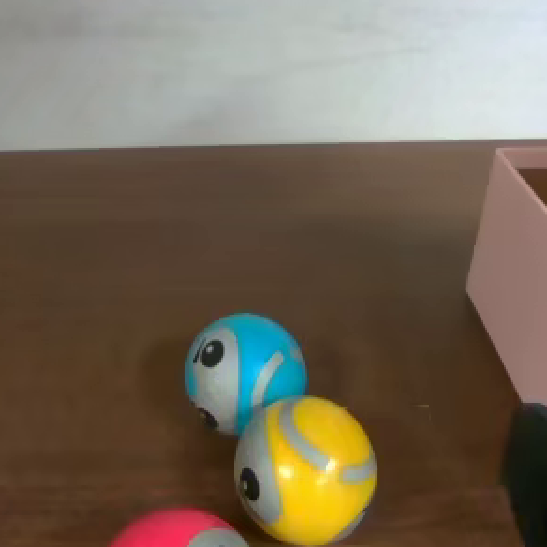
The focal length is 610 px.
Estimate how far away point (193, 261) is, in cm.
44.5
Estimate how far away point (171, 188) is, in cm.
54.6
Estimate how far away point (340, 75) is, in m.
0.59
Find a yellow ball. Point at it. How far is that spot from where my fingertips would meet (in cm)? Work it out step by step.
Where the fingertips would meet: pixel (215, 439), depth ≈ 9.5 cm
Yellow ball: pixel (304, 450), depth ≈ 23.2 cm
Ahead = object depth - fingertip depth = 23.2 - 9.5 = 13.7 cm
Right of the fingertips ≈ 3.3 cm
Down from the fingertips ≈ 5.3 cm
Total distance = √(ahead² + right² + down²) = √(13.7² + 3.3² + 5.3²) = 15.1 cm
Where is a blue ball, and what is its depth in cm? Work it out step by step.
Position in the image: (246, 366)
Edges: (192, 398), (293, 338)
Span in the image = √((293 - 192)² + (398 - 338)²) = 117 px
True span ≈ 5.6 cm
Distance = focal length × true span / span in the image = 610 × 5.6 / 117 = 29.2 cm
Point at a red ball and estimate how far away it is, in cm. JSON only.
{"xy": [178, 532], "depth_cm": 20.3}
